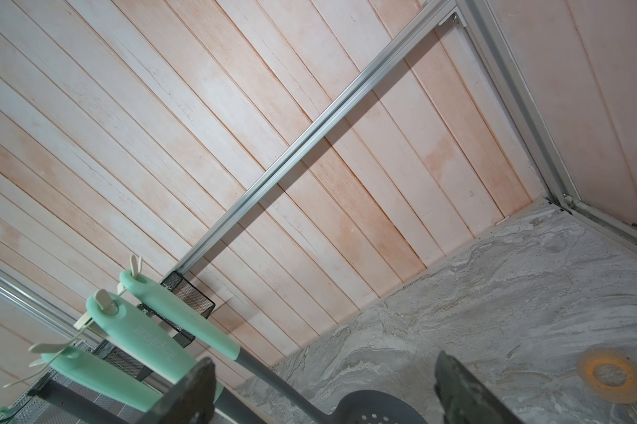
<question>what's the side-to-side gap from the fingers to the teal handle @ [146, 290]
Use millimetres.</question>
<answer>Left: 141 mm.</answer>
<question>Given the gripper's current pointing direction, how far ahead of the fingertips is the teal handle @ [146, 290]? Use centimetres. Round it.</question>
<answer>9 cm.</answer>
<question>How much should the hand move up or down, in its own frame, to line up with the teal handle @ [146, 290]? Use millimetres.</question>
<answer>Down: 40 mm.</answer>
